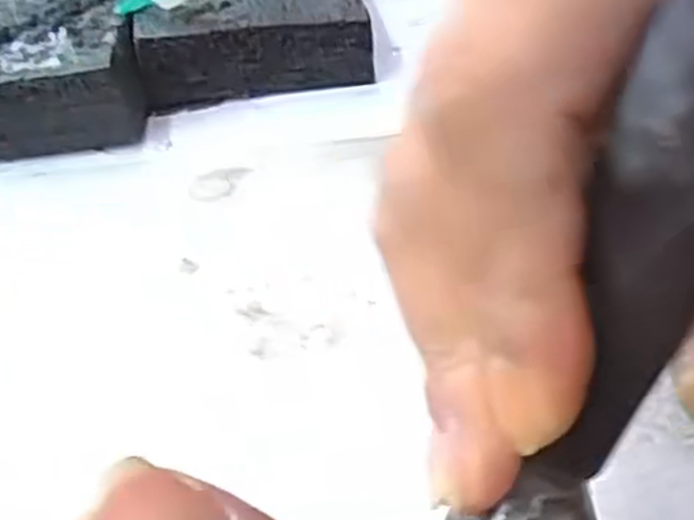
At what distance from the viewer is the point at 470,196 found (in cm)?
11.7

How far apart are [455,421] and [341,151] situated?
0.211 meters

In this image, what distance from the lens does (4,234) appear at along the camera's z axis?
1.104 feet

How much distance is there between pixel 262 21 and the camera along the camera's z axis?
13.83 inches

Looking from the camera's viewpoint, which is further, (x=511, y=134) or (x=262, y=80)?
(x=262, y=80)

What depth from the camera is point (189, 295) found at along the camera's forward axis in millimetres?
305

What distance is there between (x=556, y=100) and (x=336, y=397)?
179 mm

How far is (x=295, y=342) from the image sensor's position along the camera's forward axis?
28.8cm

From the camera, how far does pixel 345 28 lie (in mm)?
352

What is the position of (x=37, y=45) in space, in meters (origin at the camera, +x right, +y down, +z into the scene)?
(-0.113, -0.081, 0.360)

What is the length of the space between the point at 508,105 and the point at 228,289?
20.1 centimetres

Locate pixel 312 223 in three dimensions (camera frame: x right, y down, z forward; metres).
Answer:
(-0.011, -0.013, 0.322)

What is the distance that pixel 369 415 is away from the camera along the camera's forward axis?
0.276m

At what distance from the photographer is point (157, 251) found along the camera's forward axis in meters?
0.319

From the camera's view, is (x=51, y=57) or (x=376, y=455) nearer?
(x=376, y=455)

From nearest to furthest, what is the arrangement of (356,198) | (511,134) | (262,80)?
(511,134)
(356,198)
(262,80)

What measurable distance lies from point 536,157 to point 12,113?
27.1 cm

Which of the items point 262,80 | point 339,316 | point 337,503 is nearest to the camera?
point 337,503

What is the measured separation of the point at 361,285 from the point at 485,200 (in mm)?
184

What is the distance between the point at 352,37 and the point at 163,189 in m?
0.092

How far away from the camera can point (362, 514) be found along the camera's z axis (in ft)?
0.868

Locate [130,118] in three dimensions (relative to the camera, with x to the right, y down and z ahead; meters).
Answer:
(-0.078, -0.053, 0.350)
